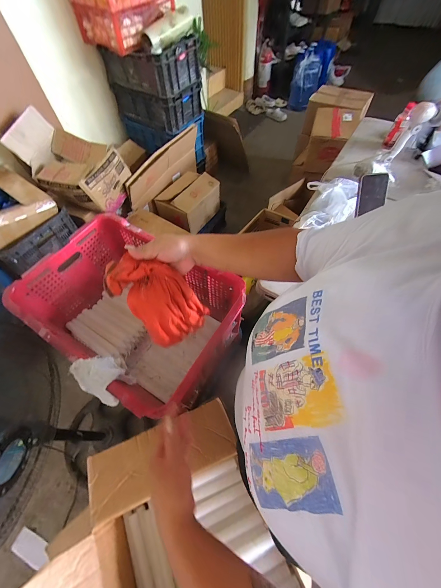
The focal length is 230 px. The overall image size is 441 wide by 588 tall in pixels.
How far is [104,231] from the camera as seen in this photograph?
711mm

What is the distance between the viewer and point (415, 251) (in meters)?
0.195

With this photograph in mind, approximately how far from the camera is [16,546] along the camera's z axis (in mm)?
995

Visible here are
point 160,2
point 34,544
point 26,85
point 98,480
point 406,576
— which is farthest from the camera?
point 160,2

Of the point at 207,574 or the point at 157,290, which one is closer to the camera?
the point at 207,574

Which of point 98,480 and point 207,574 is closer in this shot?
point 207,574

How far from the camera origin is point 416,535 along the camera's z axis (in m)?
0.145

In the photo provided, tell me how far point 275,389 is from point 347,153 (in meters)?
1.127

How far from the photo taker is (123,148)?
181.3 centimetres

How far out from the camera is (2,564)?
95.4 cm

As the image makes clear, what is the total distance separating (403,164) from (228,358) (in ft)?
3.380

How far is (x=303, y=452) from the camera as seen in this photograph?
20.5cm

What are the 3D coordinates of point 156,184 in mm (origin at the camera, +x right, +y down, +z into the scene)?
(-409, -688, 1483)

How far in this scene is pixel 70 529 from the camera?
819mm

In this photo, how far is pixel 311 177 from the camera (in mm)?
1565

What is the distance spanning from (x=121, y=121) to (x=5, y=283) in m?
1.439

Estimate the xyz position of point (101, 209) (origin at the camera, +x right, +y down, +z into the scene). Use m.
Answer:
(-0.647, -0.454, 1.261)

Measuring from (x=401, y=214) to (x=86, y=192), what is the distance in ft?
4.355

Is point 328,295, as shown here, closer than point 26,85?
Yes

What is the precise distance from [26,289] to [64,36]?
1.909 metres

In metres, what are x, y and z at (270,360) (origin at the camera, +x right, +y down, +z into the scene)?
(0.054, 0.074, 0.253)

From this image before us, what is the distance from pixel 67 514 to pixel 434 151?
2.199 m

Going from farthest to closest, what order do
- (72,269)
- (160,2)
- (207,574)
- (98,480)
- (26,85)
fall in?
(160,2) → (26,85) → (72,269) → (98,480) → (207,574)
